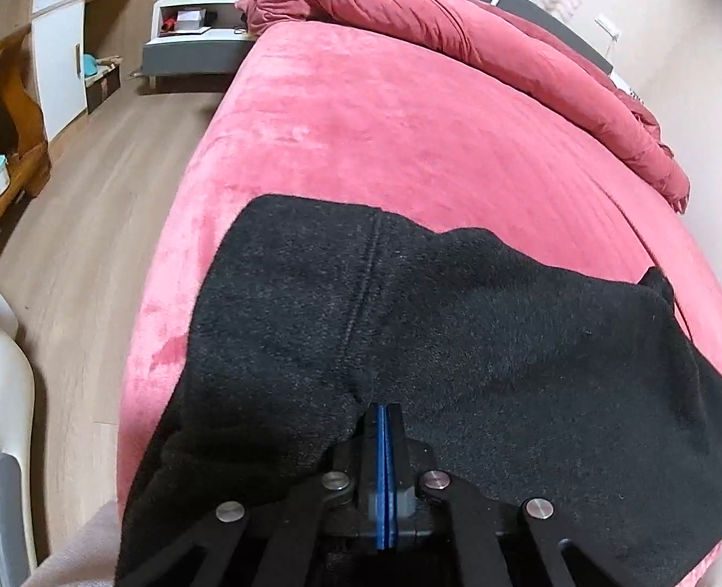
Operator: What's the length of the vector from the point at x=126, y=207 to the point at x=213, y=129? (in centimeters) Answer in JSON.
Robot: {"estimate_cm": 71.8}
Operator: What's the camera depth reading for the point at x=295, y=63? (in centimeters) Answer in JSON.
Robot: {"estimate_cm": 34.5}
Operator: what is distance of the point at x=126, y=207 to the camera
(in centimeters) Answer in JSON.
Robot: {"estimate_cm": 72.6}
